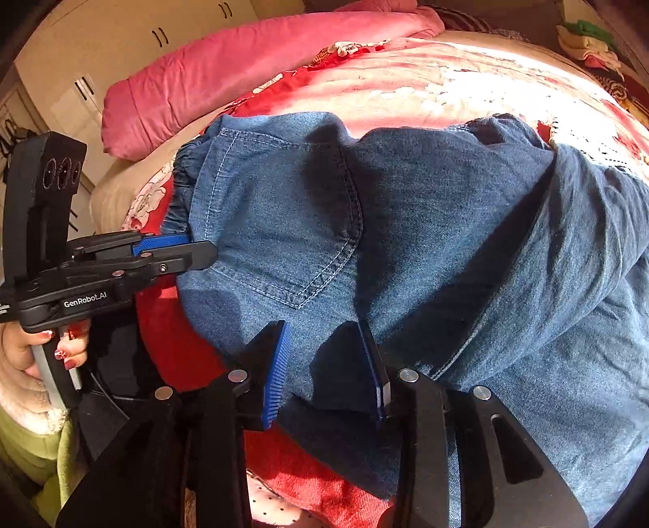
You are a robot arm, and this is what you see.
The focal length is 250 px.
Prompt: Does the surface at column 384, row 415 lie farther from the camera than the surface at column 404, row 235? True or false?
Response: false

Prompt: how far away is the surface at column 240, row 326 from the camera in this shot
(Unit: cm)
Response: roughly 12 centimeters

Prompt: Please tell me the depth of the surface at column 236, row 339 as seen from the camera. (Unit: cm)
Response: roughly 11 centimeters

